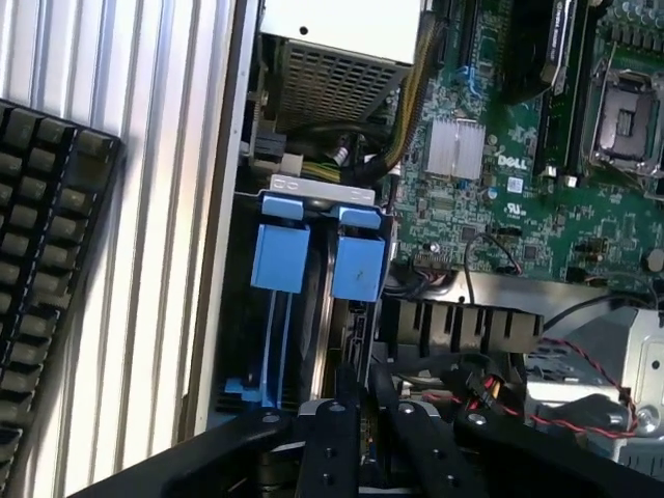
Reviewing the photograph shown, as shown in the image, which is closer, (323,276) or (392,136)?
(323,276)

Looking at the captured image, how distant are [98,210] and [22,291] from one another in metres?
0.072

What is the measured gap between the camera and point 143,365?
0.317m

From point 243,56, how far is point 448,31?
0.769 ft

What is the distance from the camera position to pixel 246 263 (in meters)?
0.177

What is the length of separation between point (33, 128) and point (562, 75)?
0.387 metres

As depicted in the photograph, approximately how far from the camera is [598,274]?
0.330 meters

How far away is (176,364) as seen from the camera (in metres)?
0.321

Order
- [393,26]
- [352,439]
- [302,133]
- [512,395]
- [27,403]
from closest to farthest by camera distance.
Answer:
[352,439], [393,26], [302,133], [512,395], [27,403]

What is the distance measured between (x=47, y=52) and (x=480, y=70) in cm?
32.8

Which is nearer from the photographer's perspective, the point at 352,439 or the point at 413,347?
the point at 352,439

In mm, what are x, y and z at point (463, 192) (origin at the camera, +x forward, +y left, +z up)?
(328, -106, 49)

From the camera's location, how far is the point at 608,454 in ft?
0.657

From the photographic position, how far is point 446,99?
1.057 feet

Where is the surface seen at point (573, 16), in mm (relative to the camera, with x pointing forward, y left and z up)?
(262, -157, 154)

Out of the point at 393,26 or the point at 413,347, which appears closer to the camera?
the point at 393,26

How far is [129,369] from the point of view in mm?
316

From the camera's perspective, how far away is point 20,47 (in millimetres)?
290

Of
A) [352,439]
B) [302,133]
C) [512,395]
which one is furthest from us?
[512,395]

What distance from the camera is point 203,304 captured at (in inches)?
5.97

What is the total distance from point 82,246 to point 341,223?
21.1cm

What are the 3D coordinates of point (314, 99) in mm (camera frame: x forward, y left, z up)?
(217, 9, 82)

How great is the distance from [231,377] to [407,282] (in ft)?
0.551
